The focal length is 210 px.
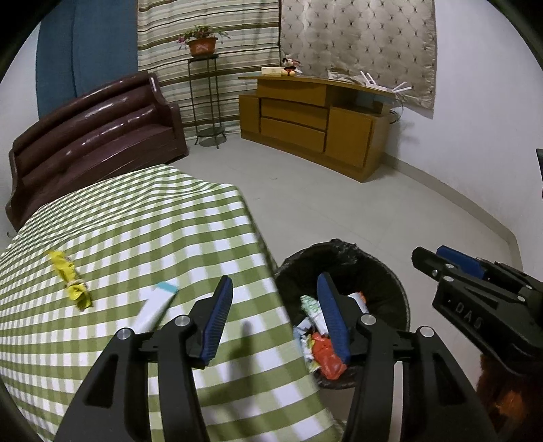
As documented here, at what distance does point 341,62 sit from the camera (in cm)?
129.2

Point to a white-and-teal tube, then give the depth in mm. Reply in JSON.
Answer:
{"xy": [156, 304], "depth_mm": 140}

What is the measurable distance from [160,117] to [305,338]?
2.105 meters

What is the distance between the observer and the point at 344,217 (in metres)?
1.125

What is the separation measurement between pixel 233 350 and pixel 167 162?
1.966 metres

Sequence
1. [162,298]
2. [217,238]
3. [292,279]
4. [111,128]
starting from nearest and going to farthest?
[162,298] < [217,238] < [292,279] < [111,128]

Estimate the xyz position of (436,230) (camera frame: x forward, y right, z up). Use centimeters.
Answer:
(104.9, 104.8, -0.9)

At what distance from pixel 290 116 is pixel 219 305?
5.455ft

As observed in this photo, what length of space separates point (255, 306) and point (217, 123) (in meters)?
2.221

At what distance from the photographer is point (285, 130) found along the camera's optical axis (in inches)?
62.47

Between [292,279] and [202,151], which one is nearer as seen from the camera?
[292,279]

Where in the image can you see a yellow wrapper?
(70, 281)

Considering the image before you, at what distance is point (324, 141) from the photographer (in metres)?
1.409

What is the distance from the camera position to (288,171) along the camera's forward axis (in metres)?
1.495

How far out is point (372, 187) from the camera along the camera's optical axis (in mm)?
1355

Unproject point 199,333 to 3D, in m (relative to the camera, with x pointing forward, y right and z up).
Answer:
(0.071, -0.030, -0.041)

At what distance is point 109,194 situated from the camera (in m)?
0.302

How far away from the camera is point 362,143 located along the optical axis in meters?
1.212

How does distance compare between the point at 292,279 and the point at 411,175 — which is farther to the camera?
the point at 411,175
